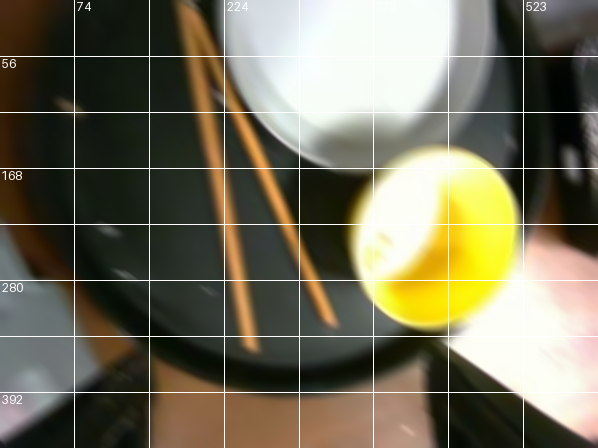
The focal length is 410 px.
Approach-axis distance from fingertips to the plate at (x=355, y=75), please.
23.5 cm.
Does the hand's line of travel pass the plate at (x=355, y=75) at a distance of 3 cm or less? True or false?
False.
